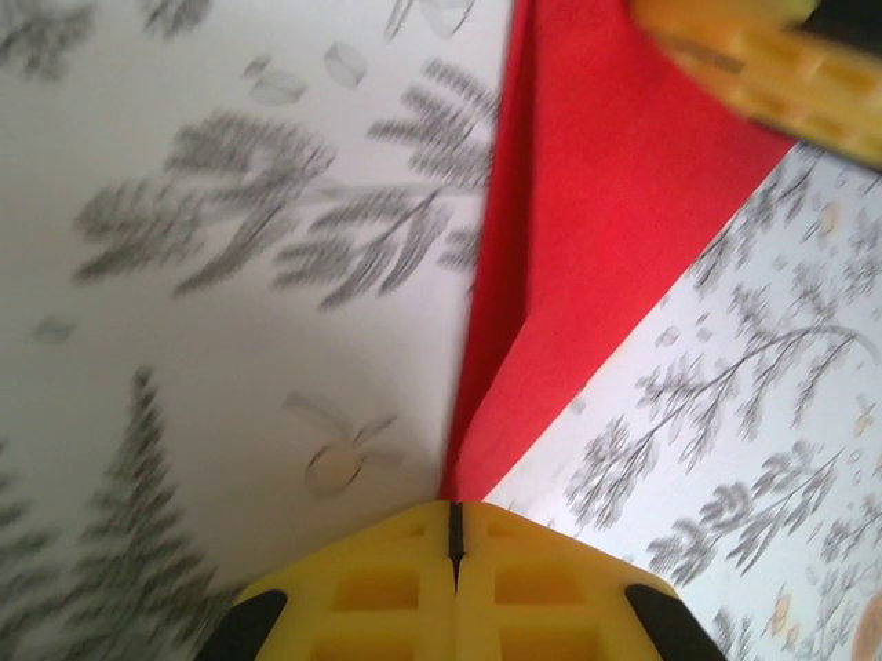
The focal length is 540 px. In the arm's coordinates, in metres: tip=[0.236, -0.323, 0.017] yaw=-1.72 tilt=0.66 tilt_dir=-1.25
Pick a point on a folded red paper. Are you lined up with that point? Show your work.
Folded red paper: at (579, 248)
Going straight down, the gripper lands at: (445, 520)
Gap right in the image: about 0.031 m
Gap up in the image: about 0.048 m
Image right, in the arm's axes = (cos(yaw), sin(yaw)) = (cos(-1.72), sin(-1.72)) = (-0.149, -0.989)
Image up, in the arm's axes = (-sin(yaw), cos(yaw)) = (0.989, -0.149)
Move = gap right * image right + gap up * image up = 0.031 * (-0.149, -0.989) + 0.048 * (0.989, -0.149) = (0.043, -0.038) m
Goal = tip + move = (0.236, -0.323) + (0.043, -0.038) = (0.279, -0.361) m
Length of the move = sqrt(0.043^2 + (-0.038)^2) = 0.057 m
Lined up (within 0.02 m)? 0.057 >= 0.02, so no
